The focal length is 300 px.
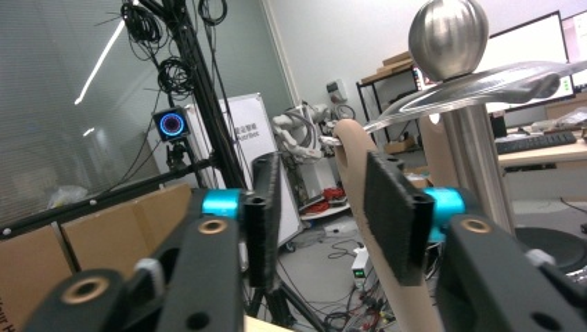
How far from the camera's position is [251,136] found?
7.900 ft

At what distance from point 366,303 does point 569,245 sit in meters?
0.934

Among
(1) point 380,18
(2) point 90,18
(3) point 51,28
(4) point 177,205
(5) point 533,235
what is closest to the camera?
(5) point 533,235

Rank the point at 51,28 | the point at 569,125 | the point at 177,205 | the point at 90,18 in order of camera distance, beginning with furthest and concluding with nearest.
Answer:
the point at 90,18 → the point at 51,28 → the point at 177,205 → the point at 569,125

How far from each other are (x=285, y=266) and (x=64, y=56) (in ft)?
7.697

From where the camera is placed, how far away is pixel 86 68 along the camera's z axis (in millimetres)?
2373

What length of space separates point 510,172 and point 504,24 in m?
1.407

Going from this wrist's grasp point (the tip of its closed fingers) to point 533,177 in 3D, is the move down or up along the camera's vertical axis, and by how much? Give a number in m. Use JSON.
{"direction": "down", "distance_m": 0.058}

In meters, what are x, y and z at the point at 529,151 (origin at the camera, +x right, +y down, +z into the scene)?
(0.971, -0.056, 1.230)

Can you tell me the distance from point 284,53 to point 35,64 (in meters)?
2.475

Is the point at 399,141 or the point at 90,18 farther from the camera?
the point at 399,141

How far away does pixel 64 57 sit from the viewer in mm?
2283

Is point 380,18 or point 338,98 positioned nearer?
point 380,18

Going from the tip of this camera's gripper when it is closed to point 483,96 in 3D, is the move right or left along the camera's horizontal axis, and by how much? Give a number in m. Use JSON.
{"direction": "right", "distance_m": 0.065}

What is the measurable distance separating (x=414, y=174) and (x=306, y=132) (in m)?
1.075

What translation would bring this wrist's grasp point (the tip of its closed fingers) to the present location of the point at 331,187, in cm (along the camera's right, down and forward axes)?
(37.7, 22.3, 298.2)

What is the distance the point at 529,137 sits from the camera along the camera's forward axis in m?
1.336

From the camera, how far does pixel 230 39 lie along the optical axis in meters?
3.368

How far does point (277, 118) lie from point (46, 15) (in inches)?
76.42

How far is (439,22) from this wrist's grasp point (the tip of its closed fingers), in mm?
84

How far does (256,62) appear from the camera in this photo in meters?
3.569

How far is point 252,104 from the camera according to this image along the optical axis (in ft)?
8.083

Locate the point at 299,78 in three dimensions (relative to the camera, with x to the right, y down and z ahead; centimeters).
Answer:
(7.2, -107.6, 372.3)

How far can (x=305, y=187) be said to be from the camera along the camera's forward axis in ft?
10.648

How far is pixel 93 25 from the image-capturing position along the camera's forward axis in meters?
2.455

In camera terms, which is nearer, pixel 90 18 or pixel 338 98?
pixel 90 18

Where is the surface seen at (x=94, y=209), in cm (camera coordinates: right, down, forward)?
(-123.0, 27.5, 184.7)
